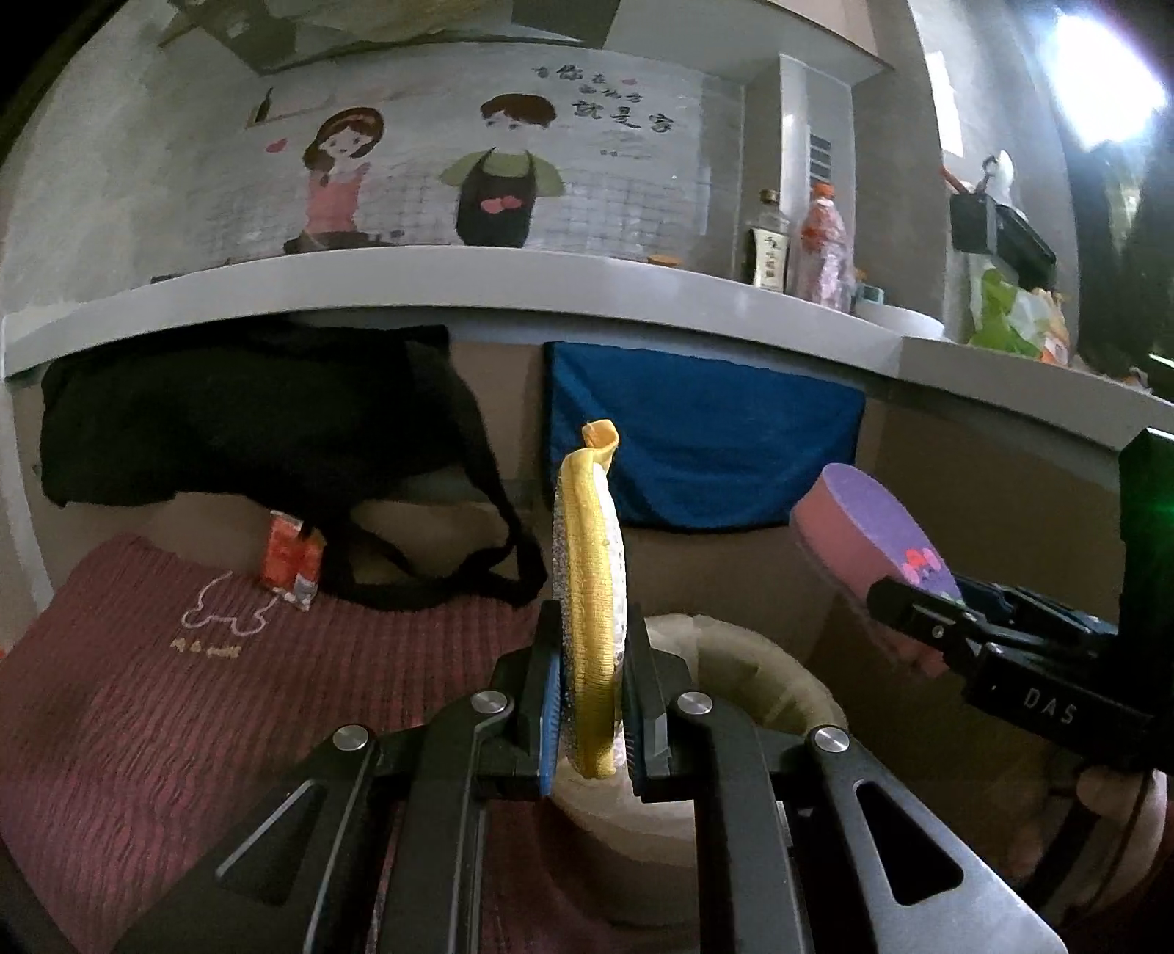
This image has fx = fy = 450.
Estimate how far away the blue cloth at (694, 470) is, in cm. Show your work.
True span ~ 16.9 cm
Endpoints: (688, 530), (707, 359)
Apparent span = sqrt((707 - 688)**2 + (530 - 359)**2) = 172 px
Distance = focal length * true span / apparent span = 450 * 16.9 / 172 = 44.2 cm
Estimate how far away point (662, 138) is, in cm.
76.0
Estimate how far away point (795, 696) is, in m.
0.34
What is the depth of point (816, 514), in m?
0.17
